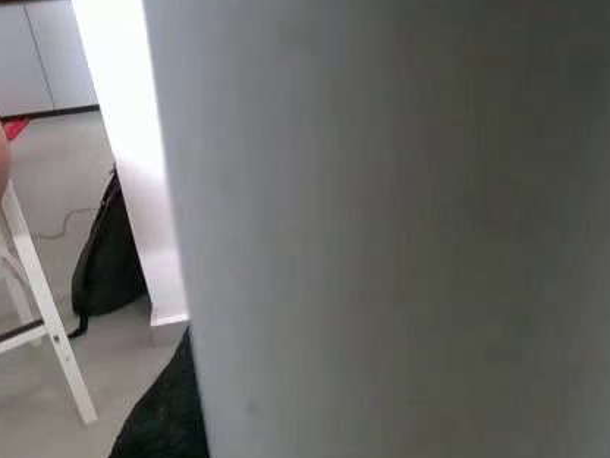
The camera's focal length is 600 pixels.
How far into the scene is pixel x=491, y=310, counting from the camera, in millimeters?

Approximately 51mm

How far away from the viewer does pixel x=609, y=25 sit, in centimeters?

Approximately 4.2cm

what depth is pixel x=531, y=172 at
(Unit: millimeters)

Approximately 46mm

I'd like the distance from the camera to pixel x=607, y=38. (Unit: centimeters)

Approximately 4.2cm

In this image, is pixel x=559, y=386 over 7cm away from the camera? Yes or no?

No

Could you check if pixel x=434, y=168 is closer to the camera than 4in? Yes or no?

Yes

